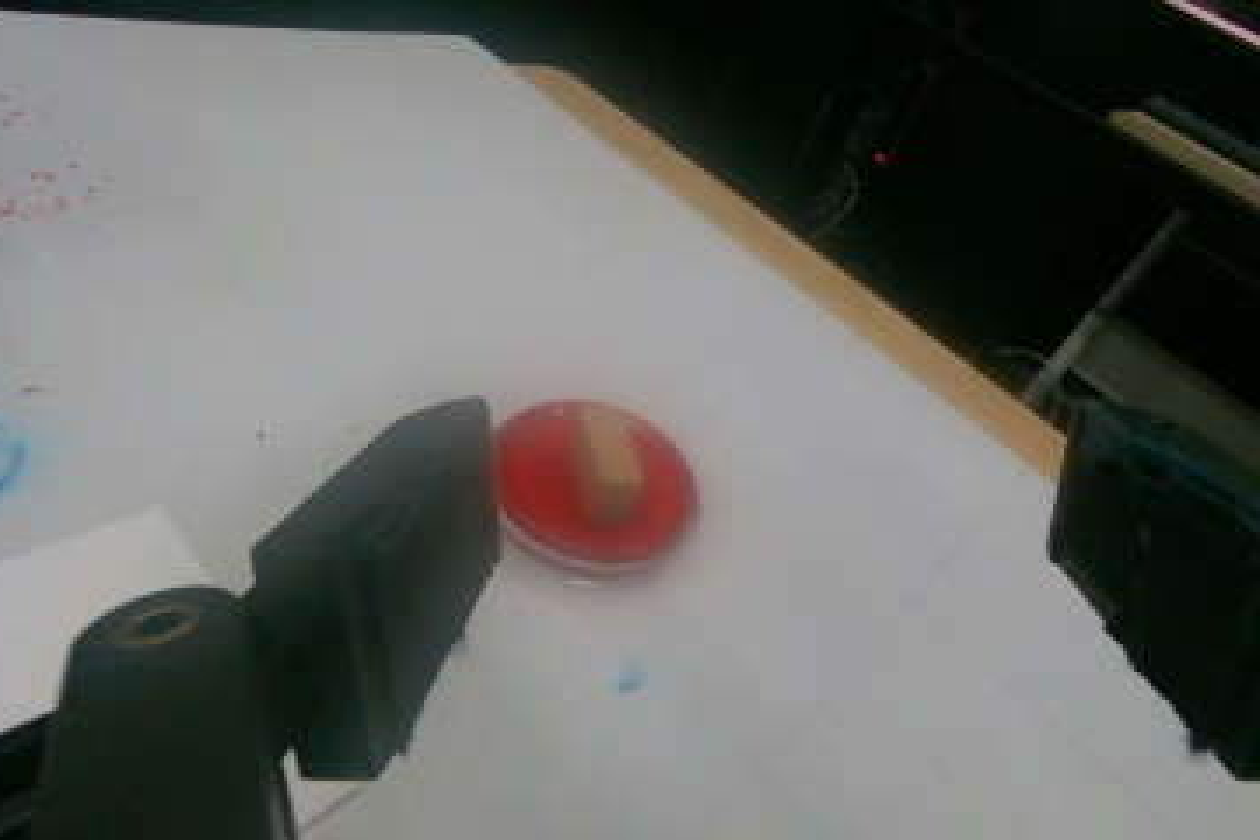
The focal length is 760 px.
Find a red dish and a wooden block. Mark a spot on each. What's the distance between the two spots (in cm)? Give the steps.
Red dish: at (596, 551), depth ≈ 24.9 cm
Wooden block: at (607, 460), depth ≈ 25.0 cm
Offset across the image ≈ 3.0 cm
Depth offset = 25.0 - 24.9 = 0.1 cm
Distance = √(offset across the image² + depth offset²) = √(3.0² + 0.1²) = 3.0 cm
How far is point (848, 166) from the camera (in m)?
1.868
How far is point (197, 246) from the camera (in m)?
0.310
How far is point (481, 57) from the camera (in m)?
0.569
